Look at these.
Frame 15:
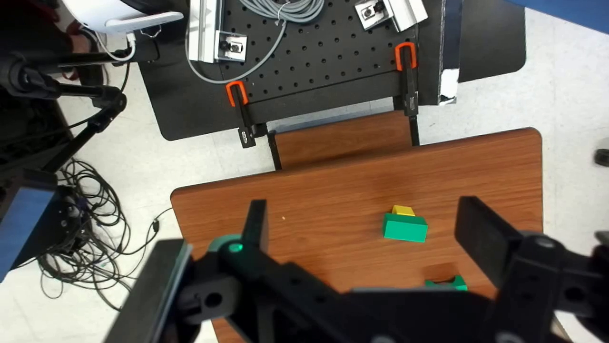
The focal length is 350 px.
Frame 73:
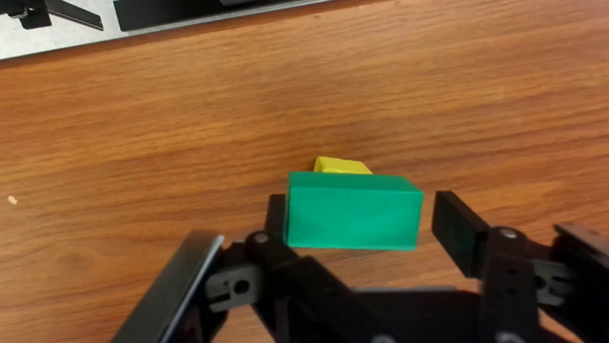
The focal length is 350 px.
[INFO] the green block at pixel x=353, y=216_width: 36 mm
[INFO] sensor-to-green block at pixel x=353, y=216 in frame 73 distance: 152 mm
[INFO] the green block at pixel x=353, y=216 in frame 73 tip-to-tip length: 58 mm
